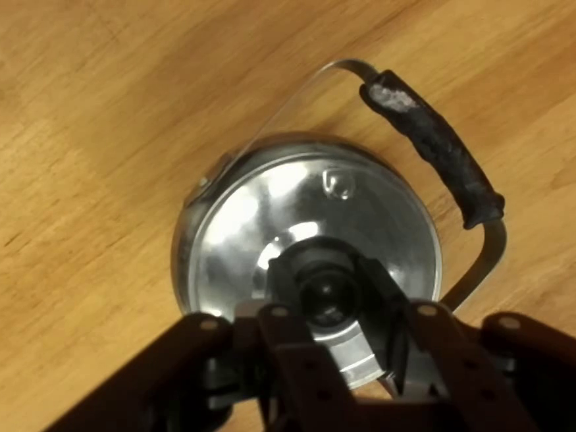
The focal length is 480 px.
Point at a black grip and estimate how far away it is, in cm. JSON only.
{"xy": [388, 94], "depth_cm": 18.2}
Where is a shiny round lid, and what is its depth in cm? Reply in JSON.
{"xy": [309, 188], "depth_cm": 17.4}
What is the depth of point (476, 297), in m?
0.275
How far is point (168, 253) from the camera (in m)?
0.260
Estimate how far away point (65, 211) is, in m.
0.252
